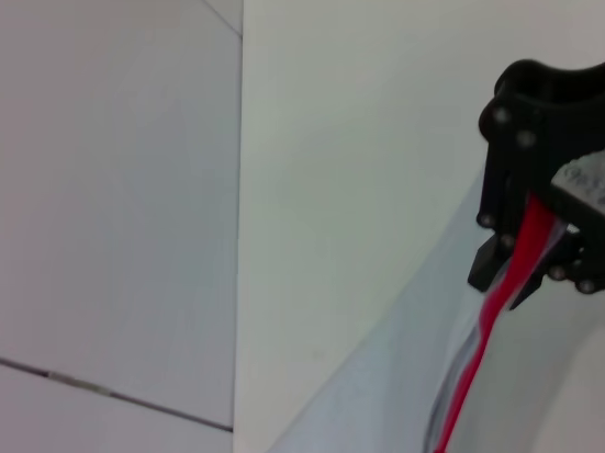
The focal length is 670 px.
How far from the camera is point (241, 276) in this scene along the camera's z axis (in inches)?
21.28

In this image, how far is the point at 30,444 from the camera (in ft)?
1.128

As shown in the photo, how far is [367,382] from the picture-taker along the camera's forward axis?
43.6 cm

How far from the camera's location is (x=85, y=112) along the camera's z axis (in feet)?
1.427

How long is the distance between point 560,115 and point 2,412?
29.7 cm

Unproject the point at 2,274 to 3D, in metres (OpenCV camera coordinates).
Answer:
(-0.160, 0.026, 0.354)

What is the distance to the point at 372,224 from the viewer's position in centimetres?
48.1

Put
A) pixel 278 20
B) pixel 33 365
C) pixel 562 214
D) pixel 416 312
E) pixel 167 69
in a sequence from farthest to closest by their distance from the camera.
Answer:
pixel 278 20, pixel 167 69, pixel 416 312, pixel 33 365, pixel 562 214

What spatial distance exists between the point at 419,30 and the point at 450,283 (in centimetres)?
21.1

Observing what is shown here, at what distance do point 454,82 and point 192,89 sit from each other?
0.209 meters

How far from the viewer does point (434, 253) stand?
0.441 metres

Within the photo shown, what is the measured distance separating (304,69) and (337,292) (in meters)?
0.218

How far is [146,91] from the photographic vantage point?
0.496 meters

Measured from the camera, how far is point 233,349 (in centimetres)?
50.9

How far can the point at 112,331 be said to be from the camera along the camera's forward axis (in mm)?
408

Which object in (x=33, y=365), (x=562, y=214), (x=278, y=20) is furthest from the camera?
(x=278, y=20)

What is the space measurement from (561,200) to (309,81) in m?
0.412

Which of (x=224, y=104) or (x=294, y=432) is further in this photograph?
(x=224, y=104)

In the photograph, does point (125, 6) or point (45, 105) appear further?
point (125, 6)

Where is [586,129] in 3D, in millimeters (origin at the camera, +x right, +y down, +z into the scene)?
(71, -24, 172)

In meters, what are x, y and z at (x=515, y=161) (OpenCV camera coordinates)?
(0.059, -0.018, 0.188)

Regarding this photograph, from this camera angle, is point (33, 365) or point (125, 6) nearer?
point (33, 365)

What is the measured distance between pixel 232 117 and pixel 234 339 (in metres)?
0.201
